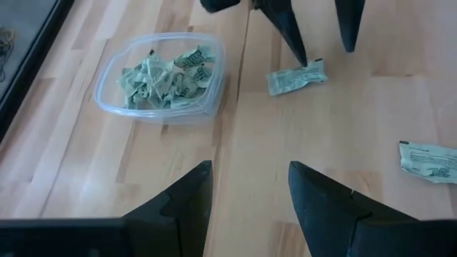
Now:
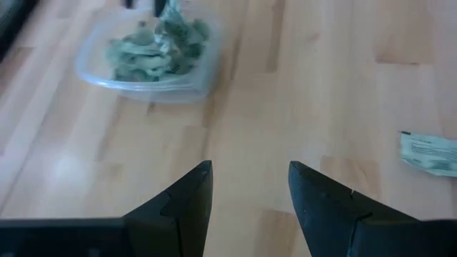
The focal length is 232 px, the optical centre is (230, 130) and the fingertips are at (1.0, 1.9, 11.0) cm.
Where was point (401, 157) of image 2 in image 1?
[401, 167]
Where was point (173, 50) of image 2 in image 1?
[182, 76]
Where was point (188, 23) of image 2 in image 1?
[193, 51]
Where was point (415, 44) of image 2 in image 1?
[409, 57]
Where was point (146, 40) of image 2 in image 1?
[155, 68]
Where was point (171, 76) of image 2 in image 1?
[181, 99]
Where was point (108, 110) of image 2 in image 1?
[124, 135]
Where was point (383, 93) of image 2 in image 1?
[380, 106]
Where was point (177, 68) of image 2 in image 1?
[186, 91]
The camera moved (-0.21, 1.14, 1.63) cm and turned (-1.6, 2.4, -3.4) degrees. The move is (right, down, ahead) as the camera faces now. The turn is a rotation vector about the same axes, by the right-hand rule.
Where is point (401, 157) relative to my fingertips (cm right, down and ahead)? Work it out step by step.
Same point in image 1: (401, 167)
Lens distortion: small
Corrected for the turn = (401, 167) rotated by (1.6, -2.4, 3.4) degrees = (384, 169)
Disparity in x = 384 − 401 = -17 px
Pixels from centre = 384 − 230 = 154 px
Depth = (focal length × move right − pixels from centre × move ahead) ÷ disparity = (232 × (-0.21) − 154 × 1.63) ÷ (-17) = (-48.72 − 251.02) ÷ (-17) = -299.74 ÷ (-17) = 17.6 cm
Right of the camera = (x − centre x) × depth ÷ focal length = (401 − 230) × 17.6 ÷ 232 = 13.0 cm
Down from the camera = (y − centre y) × depth ÷ focal length = (157 − 130) × 17.6 ÷ 232 = 2.0 cm
Offset = (right, down, depth) − fingertips = (13.0, 2.0, 17.6) − (1.0, 1.9, 11.0) = (12.0, 0.1, 6.6) cm
Between the fingers? no
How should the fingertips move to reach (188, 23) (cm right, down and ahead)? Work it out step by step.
Same point in image 1: (193, 51)
Lens distortion: small
Corrected for the turn = (193, 51) rotated by (1.6, -2.4, 3.4) degrees = (188, 41)
Disparity in y = 41 − 23 = 18 px
Pixels from centre = 41 − 130 = -89 px
Depth = (focal length × move down − pixels from centre × move ahead) ÷ disparity = (232 × 1.14 − (-89) × 1.63) ÷ 18 = (264.48 − (-145.07)) ÷ 18 = 409.55 ÷ 18 = 22.8 cm
Right of the camera = (x − centre x) × depth ÷ focal length = (188 − 230) × 22.8 ÷ 232 = -4.1 cm
Down from the camera = (y − centre y) × depth ÷ focal length = (23 − 130) × 22.8 ÷ 232 = -10.5 cm
Offset = (right, down, depth) − fingertips = (-4.1, -10.5, 22.8) − (1.0, 1.9, 11.0) = (-5.1, -12.4, 11.8) cm
Between the fingers? no
